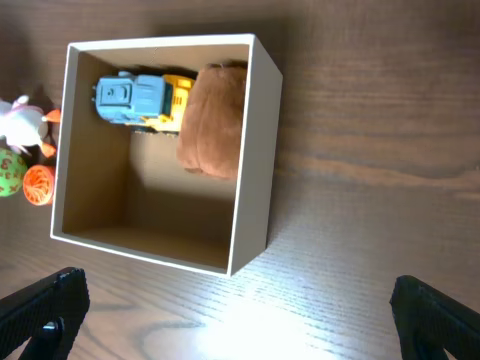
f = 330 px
Estimate the distance from the camera to the brown plush toy seen at [207, 153]. No need to be exact. Write numbers in words.
Twenty-seven centimetres.
Is the brown plush toy seen at [207, 153] to your left, gripper-wise? Reply YES or NO.
YES.
